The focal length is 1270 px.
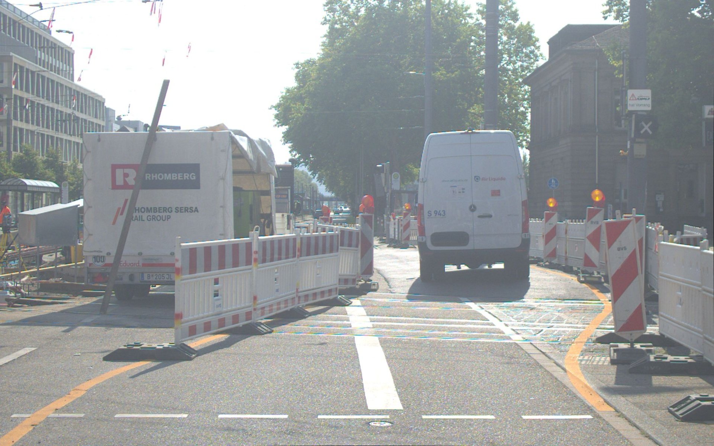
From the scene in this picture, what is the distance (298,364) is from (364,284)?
8680 mm

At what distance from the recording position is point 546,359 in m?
12.0

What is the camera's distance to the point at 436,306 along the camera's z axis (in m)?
18.1

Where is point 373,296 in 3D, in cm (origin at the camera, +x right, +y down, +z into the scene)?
(29, 121, 1989)

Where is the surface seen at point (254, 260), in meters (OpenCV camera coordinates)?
(-1.06, 0.44, 13.58)

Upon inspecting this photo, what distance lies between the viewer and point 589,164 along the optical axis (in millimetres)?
68010

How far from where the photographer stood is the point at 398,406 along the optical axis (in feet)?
30.4

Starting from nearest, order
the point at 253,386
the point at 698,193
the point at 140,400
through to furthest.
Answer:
1. the point at 140,400
2. the point at 253,386
3. the point at 698,193

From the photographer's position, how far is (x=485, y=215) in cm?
2166

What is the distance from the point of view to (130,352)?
1256 centimetres

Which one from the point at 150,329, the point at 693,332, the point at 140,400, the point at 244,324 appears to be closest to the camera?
the point at 140,400

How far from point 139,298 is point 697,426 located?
38.8 feet

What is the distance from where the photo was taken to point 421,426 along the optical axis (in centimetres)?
859

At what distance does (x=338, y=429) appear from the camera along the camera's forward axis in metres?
8.52

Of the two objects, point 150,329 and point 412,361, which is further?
point 150,329

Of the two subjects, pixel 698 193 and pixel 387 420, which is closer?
pixel 387 420

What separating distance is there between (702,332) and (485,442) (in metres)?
3.97

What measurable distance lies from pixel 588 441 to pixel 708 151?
62.6m

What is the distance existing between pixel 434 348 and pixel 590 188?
56571 mm

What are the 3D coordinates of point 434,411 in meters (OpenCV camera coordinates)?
(0.57, 1.38, 9.12)

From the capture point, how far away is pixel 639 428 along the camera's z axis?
845cm

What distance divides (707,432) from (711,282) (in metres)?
2.78

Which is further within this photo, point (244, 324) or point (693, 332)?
point (244, 324)
